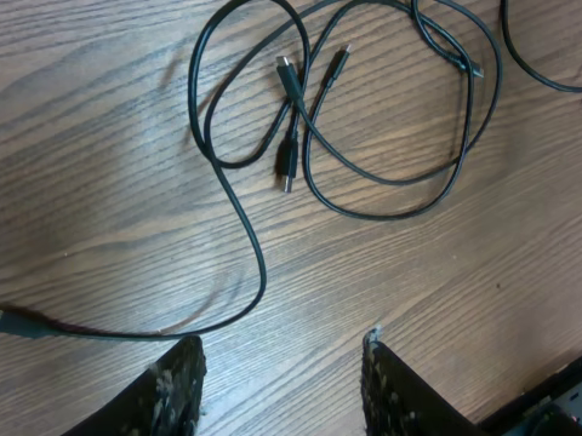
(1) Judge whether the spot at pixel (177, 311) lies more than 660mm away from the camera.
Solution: No.
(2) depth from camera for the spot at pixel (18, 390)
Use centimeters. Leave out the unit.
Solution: 27.2
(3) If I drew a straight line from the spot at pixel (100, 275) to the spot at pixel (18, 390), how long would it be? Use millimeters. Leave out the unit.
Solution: 98
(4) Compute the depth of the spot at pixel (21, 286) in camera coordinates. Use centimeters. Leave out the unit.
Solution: 25.9
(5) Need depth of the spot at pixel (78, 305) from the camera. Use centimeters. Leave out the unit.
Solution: 27.5
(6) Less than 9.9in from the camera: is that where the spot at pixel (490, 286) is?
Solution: No.
